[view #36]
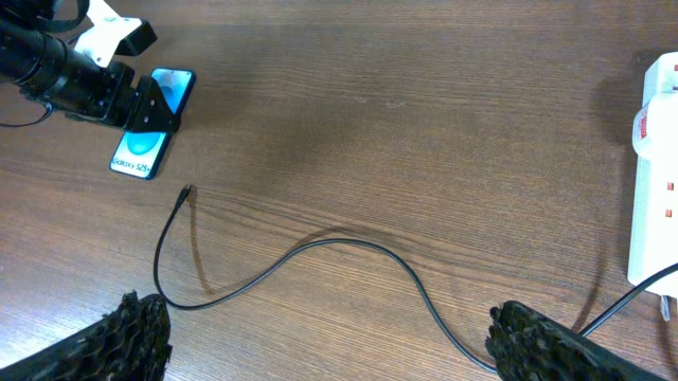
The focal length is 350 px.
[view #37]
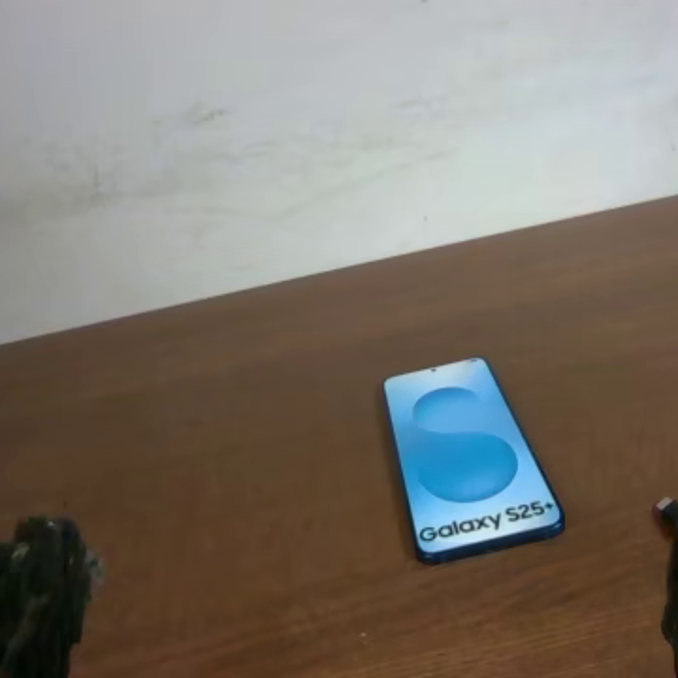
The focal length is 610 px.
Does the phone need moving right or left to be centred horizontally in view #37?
left
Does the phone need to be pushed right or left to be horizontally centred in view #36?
right
